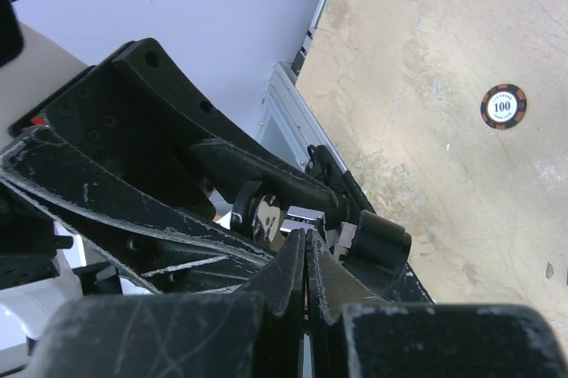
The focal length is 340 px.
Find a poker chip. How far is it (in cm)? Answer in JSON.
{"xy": [503, 101], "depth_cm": 30.2}
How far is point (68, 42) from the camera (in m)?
0.449
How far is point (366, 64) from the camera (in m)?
0.440
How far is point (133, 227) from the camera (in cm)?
13.3
